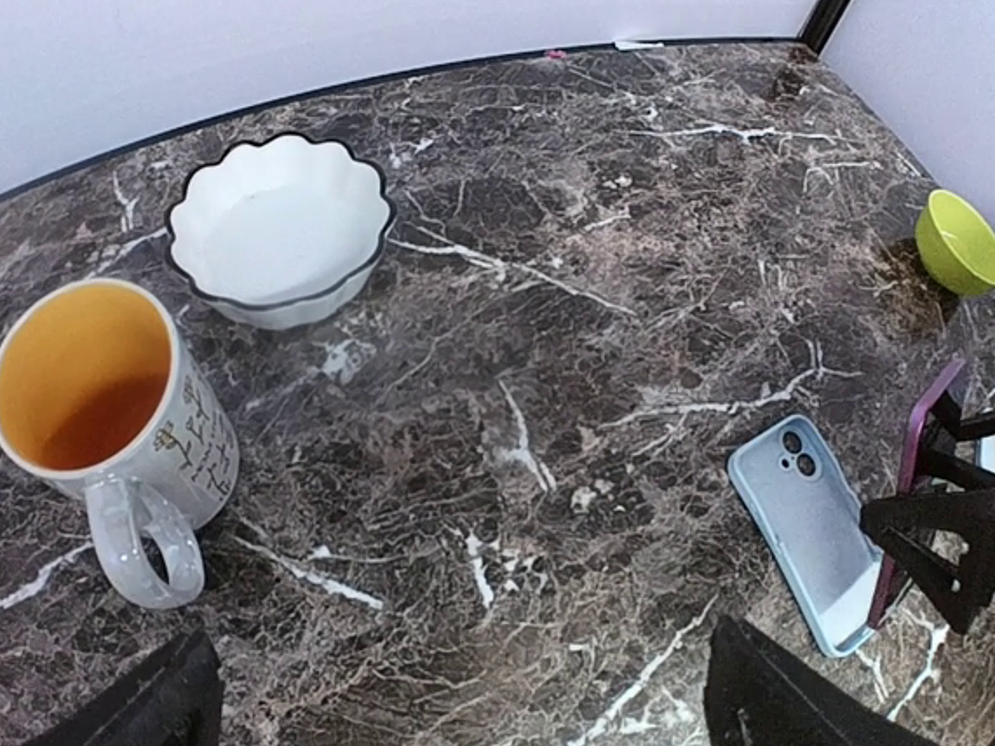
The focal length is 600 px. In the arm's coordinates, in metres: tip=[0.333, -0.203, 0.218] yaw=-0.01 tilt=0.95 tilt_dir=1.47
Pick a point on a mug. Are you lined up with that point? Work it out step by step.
Mug: pixel (103, 406)
Where the gripper would land if it went straight down: (412, 669)
Error right in the picture ≈ -0.158 m
Error up in the picture ≈ 0.109 m
Picture right, in the arm's axes = (cos(yaw), sin(yaw)) = (cos(-0.01), sin(-0.01)) = (1.000, -0.010)
Picture up, in the arm's axes = (-sin(yaw), cos(yaw)) = (0.010, 1.000)
Move = error right × picture right + error up × picture up = -0.158 × (1.000, -0.010) + 0.109 × (0.010, 1.000) = (-0.157, 0.111) m
Target = tip + move = (0.333, -0.203) + (-0.157, 0.111) = (0.176, -0.092) m
Length of the move = √((-0.157)² + 0.111²) = 0.192 m
Lined up (within 0.02 m)? 0.192 ≥ 0.02, so no
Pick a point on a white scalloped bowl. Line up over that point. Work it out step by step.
White scalloped bowl: pixel (277, 227)
Where the gripper would land if it went straight down: (412, 669)
Error right in the picture ≈ -0.095 m
Error up in the picture ≈ 0.261 m
Picture right, in the arm's axes = (cos(yaw), sin(yaw)) = (cos(-0.01), sin(-0.01)) = (1.000, -0.010)
Picture up, in the arm's axes = (-sin(yaw), cos(yaw)) = (0.010, 1.000)
Move = error right × picture right + error up × picture up = -0.095 × (1.000, -0.010) + 0.261 × (0.010, 1.000) = (-0.092, 0.262) m
Target = tip + move = (0.333, -0.203) + (-0.092, 0.262) = (0.241, 0.059) m
Length of the move = √((-0.092)² + 0.262²) = 0.278 m
Lined up already (within 0.02 m)? 0.278 ≥ 0.02, so no
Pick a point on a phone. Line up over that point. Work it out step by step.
Phone: pixel (785, 473)
Where the gripper would land if it went straight down: (412, 669)
Error right in the picture ≈ 0.233 m
Error up in the picture ≈ 0.101 m
Picture right, in the arm's axes = (cos(yaw), sin(yaw)) = (cos(-0.01), sin(-0.01)) = (1.000, -0.010)
Picture up, in the arm's axes = (-sin(yaw), cos(yaw)) = (0.010, 1.000)
Move = error right × picture right + error up × picture up = 0.233 × (1.000, -0.010) + 0.101 × (0.010, 1.000) = (0.234, 0.099) m
Target = tip + move = (0.333, -0.203) + (0.234, 0.099) = (0.567, -0.104) m
Length of the move = √(0.234² + 0.099²) = 0.254 m
Lined up already (within 0.02 m)? 0.254 ≥ 0.02, so no
